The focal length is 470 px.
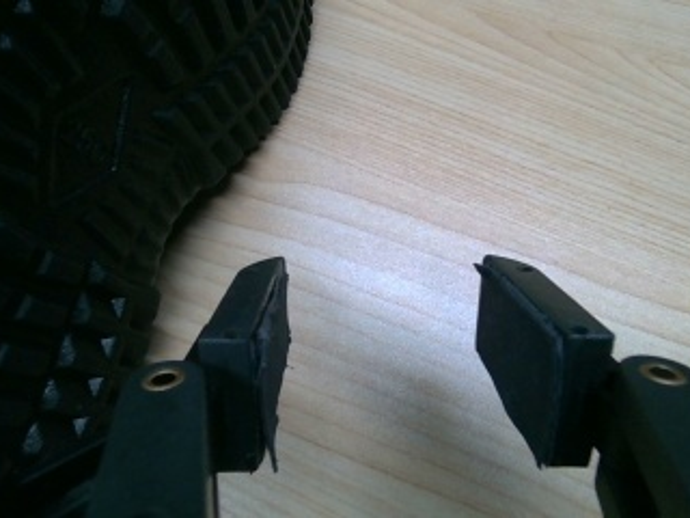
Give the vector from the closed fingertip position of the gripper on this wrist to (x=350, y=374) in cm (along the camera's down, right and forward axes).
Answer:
(2.6, -0.8, 1.9)

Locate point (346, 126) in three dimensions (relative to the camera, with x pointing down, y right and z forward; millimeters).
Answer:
(-49, 0, 172)

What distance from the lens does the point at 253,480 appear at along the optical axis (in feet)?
0.395

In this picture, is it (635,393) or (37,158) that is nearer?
(635,393)

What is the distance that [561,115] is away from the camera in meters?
0.171

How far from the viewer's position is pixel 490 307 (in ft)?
0.309

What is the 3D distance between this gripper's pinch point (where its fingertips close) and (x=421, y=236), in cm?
4.3

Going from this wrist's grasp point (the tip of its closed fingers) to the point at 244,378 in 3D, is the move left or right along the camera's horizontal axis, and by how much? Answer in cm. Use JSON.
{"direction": "left", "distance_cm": 2.4}

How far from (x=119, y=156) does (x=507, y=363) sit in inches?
3.80

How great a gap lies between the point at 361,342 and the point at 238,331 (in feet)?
0.228

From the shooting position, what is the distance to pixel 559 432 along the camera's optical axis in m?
0.071

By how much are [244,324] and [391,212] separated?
9.1 centimetres

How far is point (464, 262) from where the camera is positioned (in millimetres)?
146

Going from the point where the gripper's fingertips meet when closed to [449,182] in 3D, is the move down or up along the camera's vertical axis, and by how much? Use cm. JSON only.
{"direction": "up", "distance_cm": 3.3}

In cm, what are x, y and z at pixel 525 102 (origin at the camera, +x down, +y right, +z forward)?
(-5.8, 6.7, 17.4)

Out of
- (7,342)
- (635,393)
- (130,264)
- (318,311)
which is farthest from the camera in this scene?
(318,311)

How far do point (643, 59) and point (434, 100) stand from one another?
0.086 m

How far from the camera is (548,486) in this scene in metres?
0.118

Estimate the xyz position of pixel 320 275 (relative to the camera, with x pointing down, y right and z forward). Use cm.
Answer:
(0.5, -0.8, 14.5)

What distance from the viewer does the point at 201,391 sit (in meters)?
0.063

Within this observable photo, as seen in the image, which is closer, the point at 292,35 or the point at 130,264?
the point at 130,264

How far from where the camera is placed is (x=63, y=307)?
0.323ft

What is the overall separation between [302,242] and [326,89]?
0.220 feet

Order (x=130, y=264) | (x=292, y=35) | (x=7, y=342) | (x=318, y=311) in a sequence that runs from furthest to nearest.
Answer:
1. (x=292, y=35)
2. (x=318, y=311)
3. (x=130, y=264)
4. (x=7, y=342)

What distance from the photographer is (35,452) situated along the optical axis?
0.318 feet

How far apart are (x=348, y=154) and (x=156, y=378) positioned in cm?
11.7
